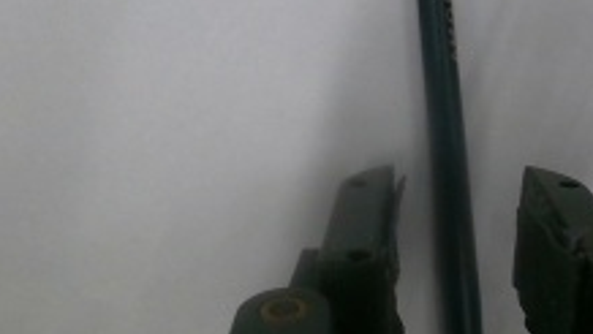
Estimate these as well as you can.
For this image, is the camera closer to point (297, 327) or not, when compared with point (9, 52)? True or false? true
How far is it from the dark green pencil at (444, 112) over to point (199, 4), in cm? 4.7 centimetres
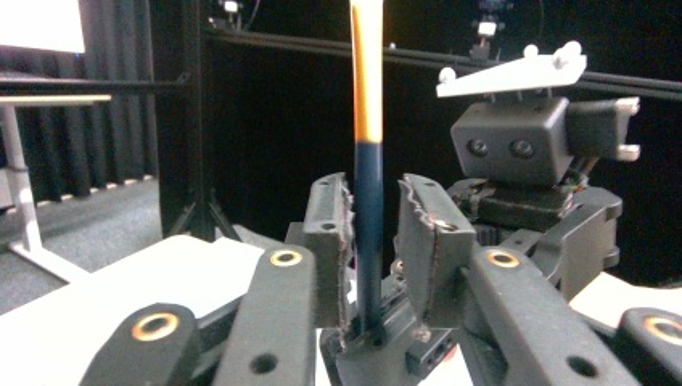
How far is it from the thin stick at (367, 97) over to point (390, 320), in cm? 6.8 centimetres
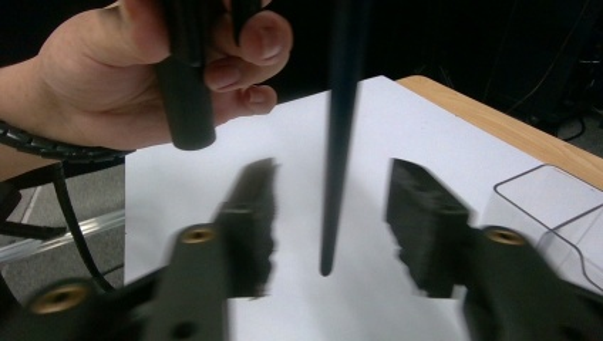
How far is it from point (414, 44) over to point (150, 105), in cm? 160.4 centimetres
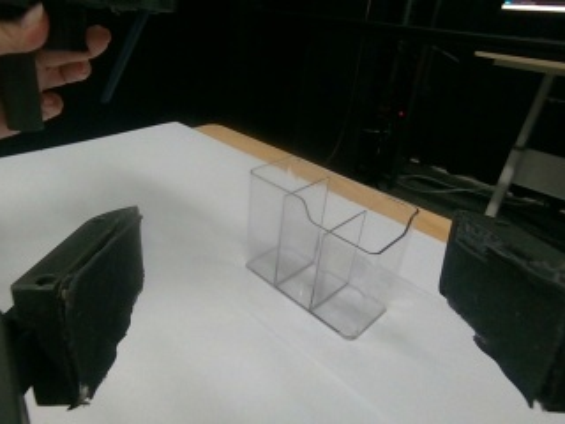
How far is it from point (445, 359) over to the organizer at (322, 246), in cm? 13.1 centimetres
